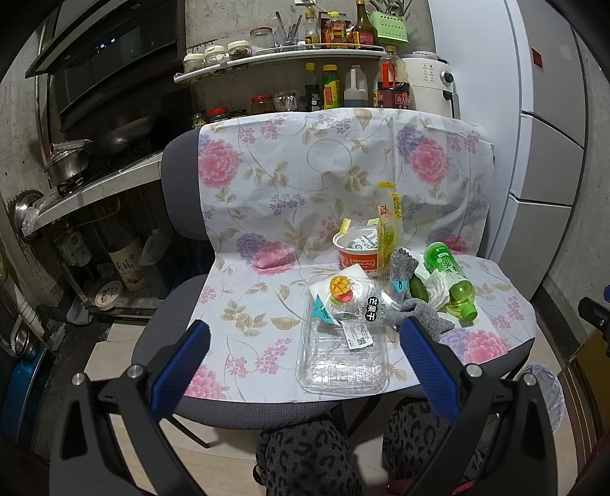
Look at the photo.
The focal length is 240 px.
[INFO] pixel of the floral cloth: (267, 305)
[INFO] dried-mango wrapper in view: yes
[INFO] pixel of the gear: not visible
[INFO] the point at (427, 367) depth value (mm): 80
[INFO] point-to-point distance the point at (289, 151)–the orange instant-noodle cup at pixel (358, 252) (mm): 254
